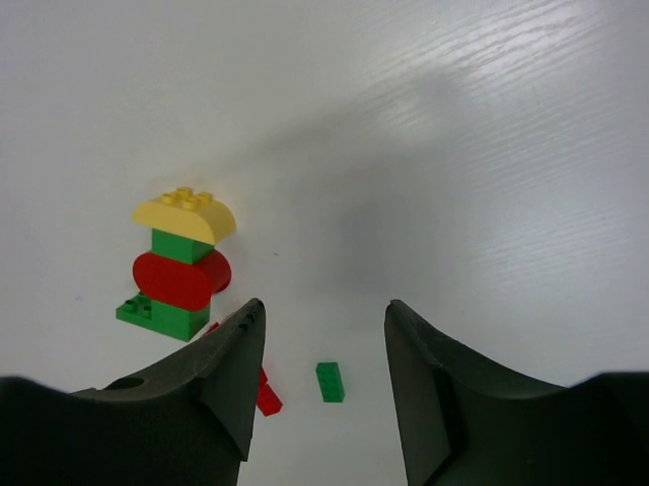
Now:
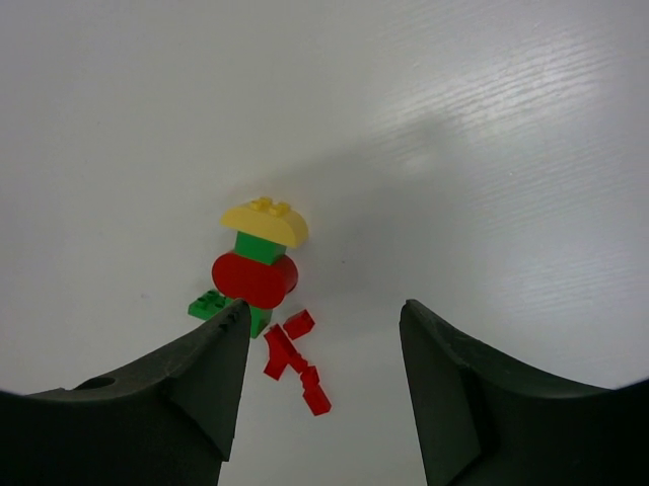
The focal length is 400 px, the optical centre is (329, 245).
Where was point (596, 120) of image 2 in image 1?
[548, 77]
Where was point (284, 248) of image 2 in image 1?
[211, 243]
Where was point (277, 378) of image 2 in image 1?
hidden
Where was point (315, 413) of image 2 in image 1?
[266, 413]
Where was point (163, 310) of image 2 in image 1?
[100, 312]
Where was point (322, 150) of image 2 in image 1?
[239, 130]
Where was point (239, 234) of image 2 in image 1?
[154, 231]
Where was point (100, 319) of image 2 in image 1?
[40, 323]
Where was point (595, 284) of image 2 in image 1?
[555, 269]
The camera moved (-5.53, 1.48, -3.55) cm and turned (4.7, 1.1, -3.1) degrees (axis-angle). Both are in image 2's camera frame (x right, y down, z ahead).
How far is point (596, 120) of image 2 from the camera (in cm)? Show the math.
In image 1: (548, 77)
Lens distortion: small
Without the rotation = (548, 77) rotated by (-4.7, -1.1, 3.1) degrees = (540, 127)
Shift in x = 540 - 596 = -56 px
Pixels from centre = 540 - 329 = 211 px
Depth = (focal length * move right - pixels from centre * move ahead) / shift = (400 * (-5.53) - 211 * (-3.55)) / (-56) = (-2212 - (-749.05)) / (-56) = -1462.95 / (-56) = 26.1 cm
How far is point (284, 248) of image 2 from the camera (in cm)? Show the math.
In image 1: (211, 243)
Lens distortion: small
Without the rotation = (211, 243) rotated by (-4.7, -1.1, 3.1) degrees = (202, 269)
Shift in x = 202 - 284 = -82 px
Pixels from centre = 202 - 329 = -127 px
Depth = (focal length * move right - pixels from centre * move ahead) / shift = (400 * (-5.53) - (-127) * (-3.55)) / (-82) = (-2212 - 450.85) / (-82) = -2662.85 / (-82) = 32.5 cm
